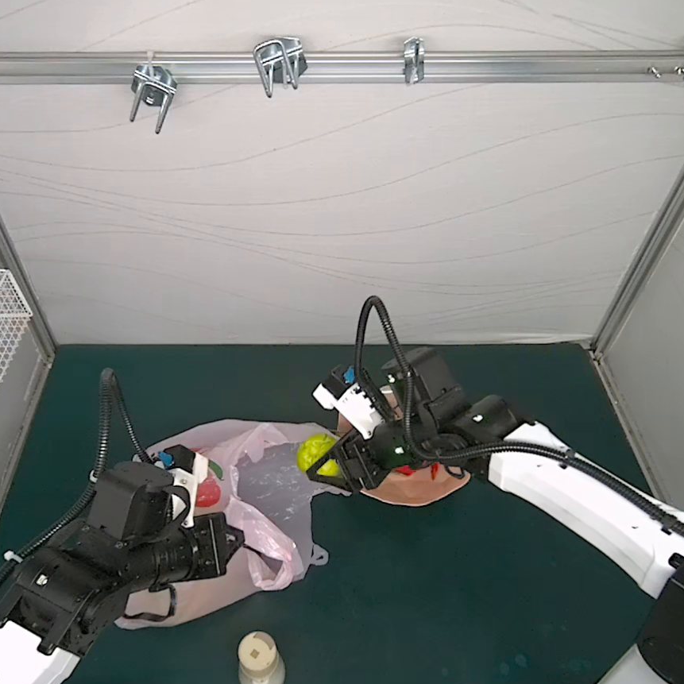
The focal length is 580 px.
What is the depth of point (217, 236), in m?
1.072
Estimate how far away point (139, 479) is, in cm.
53.2
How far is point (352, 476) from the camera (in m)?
0.703
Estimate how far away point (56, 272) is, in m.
1.126
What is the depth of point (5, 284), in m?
0.766
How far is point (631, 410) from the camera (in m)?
1.196
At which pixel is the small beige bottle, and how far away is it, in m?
(261, 675), 0.746 m
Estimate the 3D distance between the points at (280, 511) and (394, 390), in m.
0.421
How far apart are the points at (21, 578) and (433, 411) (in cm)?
42.5
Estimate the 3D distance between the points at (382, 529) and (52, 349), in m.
0.805
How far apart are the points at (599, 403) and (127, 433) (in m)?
0.954
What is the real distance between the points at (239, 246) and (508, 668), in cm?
83.2
